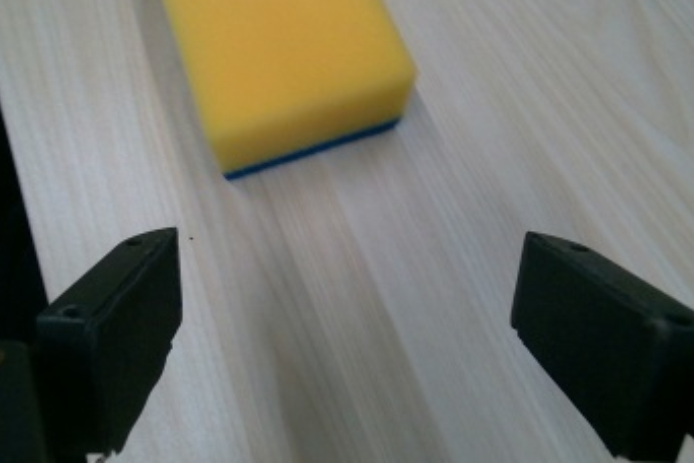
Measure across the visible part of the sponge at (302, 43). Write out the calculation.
True span ≈ 6.7 cm
Edges: (189, 79), (389, 17)
Span in pixels = sqrt((389 - 189)^2 + (79 - 17)^2) = 209 px
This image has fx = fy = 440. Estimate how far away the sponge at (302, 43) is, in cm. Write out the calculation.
Distance = focal length * true span / span in pixels = 440 * 6.7 / 209 = 14.1 cm
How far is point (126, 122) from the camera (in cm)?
17.0
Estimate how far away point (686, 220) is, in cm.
15.7
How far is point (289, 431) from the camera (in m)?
0.141
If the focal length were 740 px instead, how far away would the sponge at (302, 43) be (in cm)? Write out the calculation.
Distance = focal length * true span / span in pixels = 740 * 6.7 / 209 = 23.7 cm
